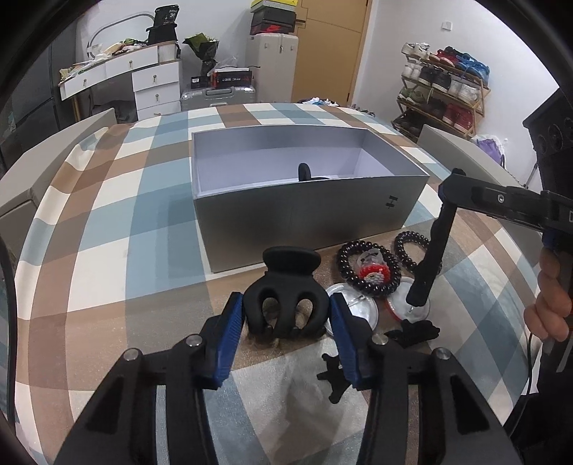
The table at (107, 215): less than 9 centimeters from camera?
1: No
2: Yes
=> 1
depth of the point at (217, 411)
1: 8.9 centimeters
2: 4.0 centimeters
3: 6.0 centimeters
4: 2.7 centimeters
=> 1
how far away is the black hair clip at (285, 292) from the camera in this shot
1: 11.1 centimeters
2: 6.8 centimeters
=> 1
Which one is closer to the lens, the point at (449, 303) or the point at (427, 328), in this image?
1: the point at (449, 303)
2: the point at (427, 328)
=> 2
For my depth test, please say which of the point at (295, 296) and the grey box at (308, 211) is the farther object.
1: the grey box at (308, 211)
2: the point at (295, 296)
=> 1
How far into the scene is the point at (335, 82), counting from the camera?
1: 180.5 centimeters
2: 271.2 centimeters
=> 1
